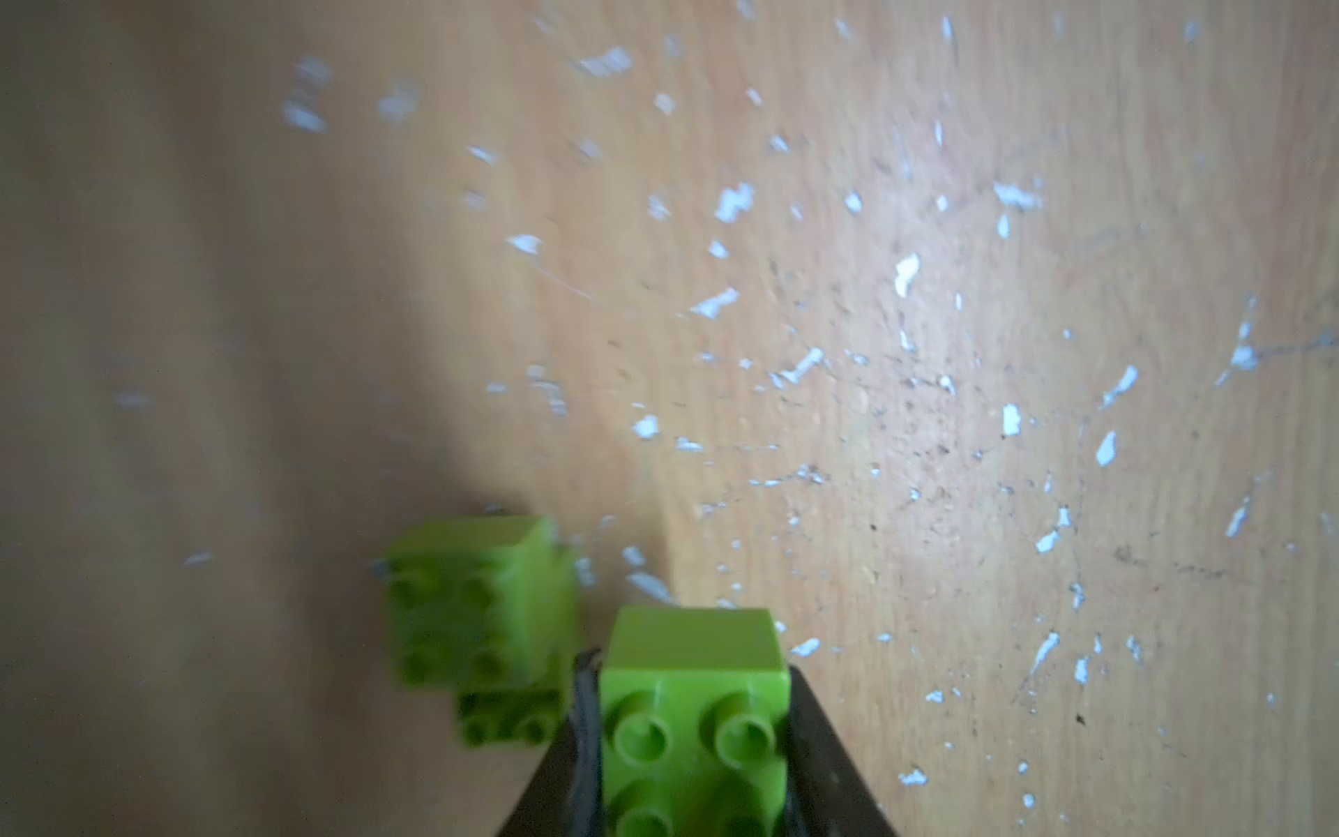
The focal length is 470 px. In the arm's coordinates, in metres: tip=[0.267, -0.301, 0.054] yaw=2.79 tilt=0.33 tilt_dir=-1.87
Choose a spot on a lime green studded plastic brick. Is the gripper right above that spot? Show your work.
Lime green studded plastic brick: pixel (694, 675)
Spot straight below the gripper: (686, 690)
Gap right in the picture ≈ 0.001 m
Gap up in the picture ≈ 0.017 m
Picture right, in the arm's axes = (cos(yaw), sin(yaw)) = (cos(2.79), sin(2.79)) = (-0.939, 0.344)
Picture up, in the arm's axes = (-sin(yaw), cos(yaw)) = (-0.344, -0.939)
Move = gap right · picture right + gap up · picture up = 0.001 · (-0.939, 0.344) + 0.017 · (-0.344, -0.939) = (-0.007, -0.016) m
New position = tip + move = (0.267, -0.301) + (-0.007, -0.016) = (0.260, -0.317) m
Distance to move = √((-0.007)² + (-0.016)²) = 0.017 m
Lined up (within 0.02 m)? 0.017 < 0.02, so yes
